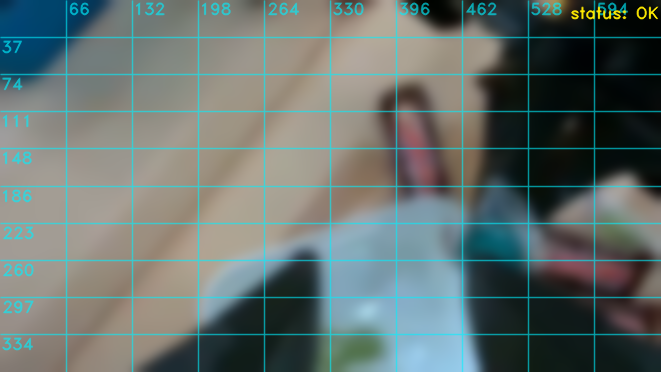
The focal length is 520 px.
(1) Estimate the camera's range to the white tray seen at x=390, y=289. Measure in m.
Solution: Roughly 0.315 m from the viewpoint.
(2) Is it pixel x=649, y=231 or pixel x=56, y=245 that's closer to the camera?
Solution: It's pixel x=56, y=245.
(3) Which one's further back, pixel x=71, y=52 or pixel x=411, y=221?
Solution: pixel x=71, y=52
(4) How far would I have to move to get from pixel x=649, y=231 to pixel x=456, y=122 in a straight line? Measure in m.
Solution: Looks like 0.152 m.
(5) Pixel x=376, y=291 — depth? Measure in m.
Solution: About 0.313 m from the camera.
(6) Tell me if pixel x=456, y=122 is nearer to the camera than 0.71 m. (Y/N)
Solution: Y.
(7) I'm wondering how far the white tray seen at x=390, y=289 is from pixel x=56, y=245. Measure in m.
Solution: Just about 0.196 m.
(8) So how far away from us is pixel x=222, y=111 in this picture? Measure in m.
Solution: Roughly 0.335 m.
